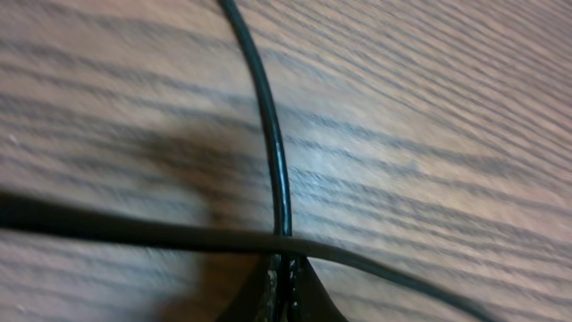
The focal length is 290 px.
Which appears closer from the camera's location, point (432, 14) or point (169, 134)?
point (169, 134)

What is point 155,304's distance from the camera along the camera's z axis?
9.2 cm

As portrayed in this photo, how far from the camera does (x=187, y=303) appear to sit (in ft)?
0.31

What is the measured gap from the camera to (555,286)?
0.12 m

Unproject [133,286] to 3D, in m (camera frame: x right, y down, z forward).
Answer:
(-0.049, 0.040, 0.092)

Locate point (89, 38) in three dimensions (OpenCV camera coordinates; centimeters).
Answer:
(-6.7, -4.2, 9.8)

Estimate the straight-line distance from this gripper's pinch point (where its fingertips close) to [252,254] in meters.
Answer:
0.01

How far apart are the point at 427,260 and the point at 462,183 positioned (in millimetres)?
34

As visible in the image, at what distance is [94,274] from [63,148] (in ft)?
0.14

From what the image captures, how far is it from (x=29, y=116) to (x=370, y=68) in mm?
120

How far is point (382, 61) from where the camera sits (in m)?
0.12

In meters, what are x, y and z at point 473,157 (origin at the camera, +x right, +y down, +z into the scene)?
(0.076, -0.002, 0.117)

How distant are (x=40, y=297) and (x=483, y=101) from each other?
175 millimetres

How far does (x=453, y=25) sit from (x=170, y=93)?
11.9cm

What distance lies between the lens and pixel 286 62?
10.9 cm

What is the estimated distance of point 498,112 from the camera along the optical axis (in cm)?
12.2

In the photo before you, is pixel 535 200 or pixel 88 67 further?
pixel 535 200

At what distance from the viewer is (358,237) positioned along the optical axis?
0.11m

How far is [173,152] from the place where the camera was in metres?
0.10

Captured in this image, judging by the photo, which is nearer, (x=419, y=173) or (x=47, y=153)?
(x=47, y=153)

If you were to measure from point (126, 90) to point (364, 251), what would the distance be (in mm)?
101

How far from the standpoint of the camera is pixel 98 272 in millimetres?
91

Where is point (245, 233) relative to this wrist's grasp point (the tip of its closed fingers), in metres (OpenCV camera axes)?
(-0.013, -0.009, 0.004)

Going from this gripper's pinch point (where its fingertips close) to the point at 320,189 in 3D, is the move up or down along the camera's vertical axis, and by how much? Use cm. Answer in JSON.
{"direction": "up", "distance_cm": 2.4}

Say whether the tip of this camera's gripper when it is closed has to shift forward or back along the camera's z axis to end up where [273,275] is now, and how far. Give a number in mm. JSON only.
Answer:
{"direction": "back", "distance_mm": 20}
